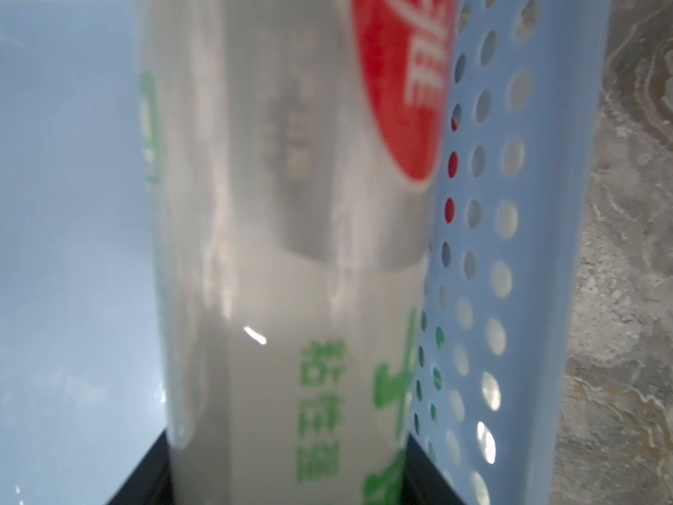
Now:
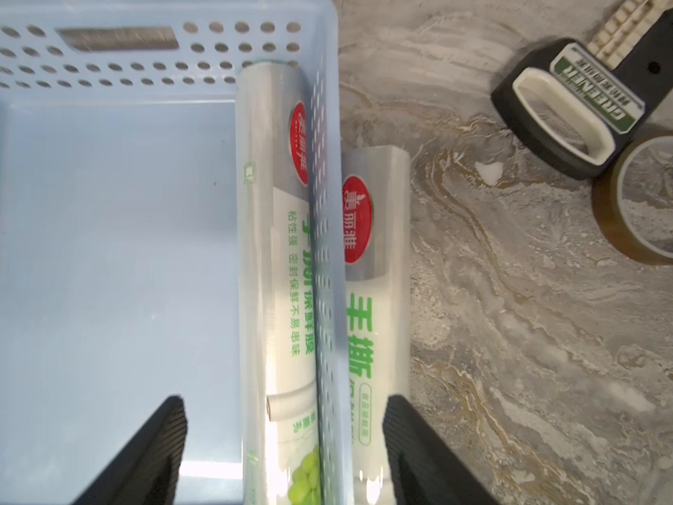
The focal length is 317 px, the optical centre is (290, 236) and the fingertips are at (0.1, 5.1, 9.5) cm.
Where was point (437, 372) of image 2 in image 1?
[608, 397]
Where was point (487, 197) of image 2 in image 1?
out of view
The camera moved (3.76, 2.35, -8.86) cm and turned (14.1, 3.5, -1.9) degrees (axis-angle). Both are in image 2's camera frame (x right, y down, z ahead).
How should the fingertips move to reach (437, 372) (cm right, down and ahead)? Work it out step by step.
In image 1: (608, 397)
Lens distortion: small
Corrected for the turn = (608, 397) rotated by (-14.1, -3.5, 1.9) degrees = (615, 509)
Parallax in x = 615 - 437 = 178 px
Pixels from centre = 615 - 290 = 325 px
Depth = (focal length * move right - pixels from centre * move ahead) / parallax = (317 * 3.76 - 325 * (-8.86)) / 178 = (1191.92 - (-2879.5)) / 178 = 4071.42 / 178 = 22.9 cm
Right of the camera: about 10.7 cm
Down from the camera: about 9.2 cm
Offset = (right, down, depth) - fingertips = (10.7, 9.2, 22.9) - (0.1, 5.1, 9.5) = (10.6, 4.1, 13.4) cm
Between the fingers? no
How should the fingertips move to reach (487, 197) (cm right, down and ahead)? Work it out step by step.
In image 1: out of view, so can't triangulate
Estimated depth: about 24.5 cm
Right of the camera: about 15.2 cm
Down from the camera: about -2.8 cm
Offset = (right, down, depth) - fingertips = (15.2, -2.8, 24.5) - (0.1, 5.1, 9.5) = (15.1, -7.9, 15.0) cm
Between the fingers? no
